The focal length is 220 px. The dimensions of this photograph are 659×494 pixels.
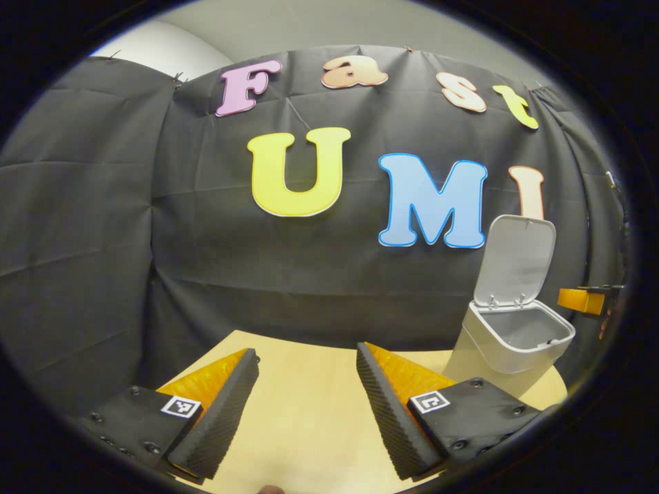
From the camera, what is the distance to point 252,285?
786 millimetres

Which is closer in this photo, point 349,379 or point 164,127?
point 349,379

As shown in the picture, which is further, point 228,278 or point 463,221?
point 228,278

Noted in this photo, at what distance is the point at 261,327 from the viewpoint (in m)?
0.803

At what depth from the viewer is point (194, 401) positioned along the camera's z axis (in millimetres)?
54

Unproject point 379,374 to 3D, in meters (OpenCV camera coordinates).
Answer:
(0.027, 0.070, 0.090)

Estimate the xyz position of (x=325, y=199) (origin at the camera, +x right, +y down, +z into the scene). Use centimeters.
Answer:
(-1.0, -18.1, 72.0)

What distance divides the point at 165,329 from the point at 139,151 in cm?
100.1

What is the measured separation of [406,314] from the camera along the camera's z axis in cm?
73.3

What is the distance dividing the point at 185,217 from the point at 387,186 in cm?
82.2

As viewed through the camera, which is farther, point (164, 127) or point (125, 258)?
point (164, 127)

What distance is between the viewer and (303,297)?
77.0cm

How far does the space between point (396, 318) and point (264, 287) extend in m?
0.506

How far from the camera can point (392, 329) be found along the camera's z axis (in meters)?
0.743

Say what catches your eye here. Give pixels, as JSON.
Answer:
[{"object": "table", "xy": [303, 438]}, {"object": "bin", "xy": [513, 339]}]

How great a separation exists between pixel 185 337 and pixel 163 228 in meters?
0.629

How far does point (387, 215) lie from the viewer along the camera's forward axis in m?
0.717

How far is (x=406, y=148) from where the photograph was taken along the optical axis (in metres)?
0.683
